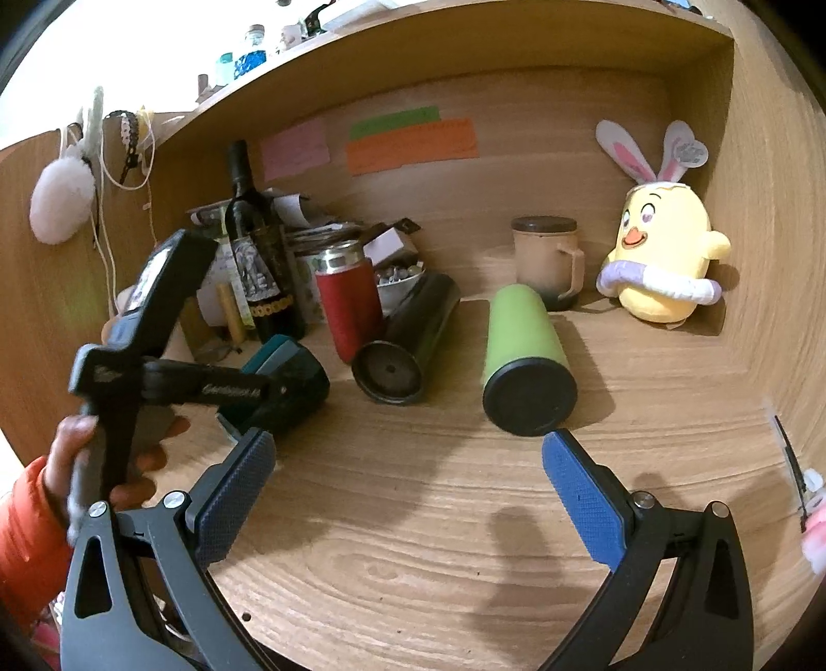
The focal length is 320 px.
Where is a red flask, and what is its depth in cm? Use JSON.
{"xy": [345, 280], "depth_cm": 30.2}
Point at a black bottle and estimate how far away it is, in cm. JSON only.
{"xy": [253, 227], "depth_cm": 35.4}
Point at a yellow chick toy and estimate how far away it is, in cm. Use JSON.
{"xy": [655, 269], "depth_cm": 24.8}
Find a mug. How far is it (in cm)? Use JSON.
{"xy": [549, 255], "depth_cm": 35.0}
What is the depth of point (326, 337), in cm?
43.1
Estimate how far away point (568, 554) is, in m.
0.125
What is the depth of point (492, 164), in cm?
39.8
